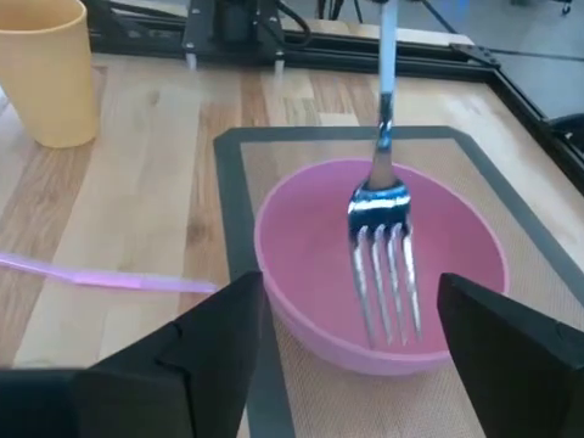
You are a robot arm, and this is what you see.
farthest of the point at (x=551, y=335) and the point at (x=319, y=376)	the point at (x=319, y=376)
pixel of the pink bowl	(x=314, y=243)
